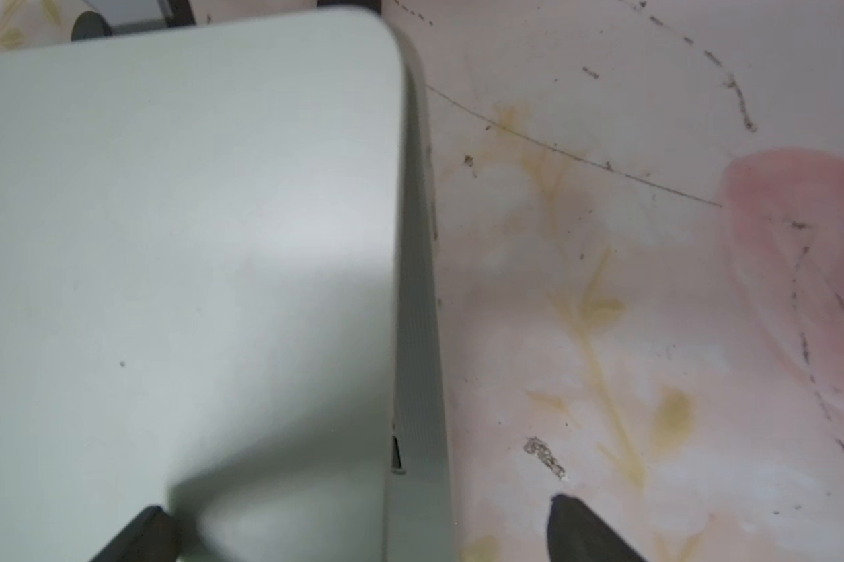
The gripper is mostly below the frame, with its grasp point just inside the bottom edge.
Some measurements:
the laptop lid seen at (67, 226) L/R of the jaws:
left
the laptop lid seen at (67, 226) depth along approach from fingertips:
36 mm
wrist cam up-down from the gripper axis to the laptop lid seen at (67, 226):
up by 49 mm
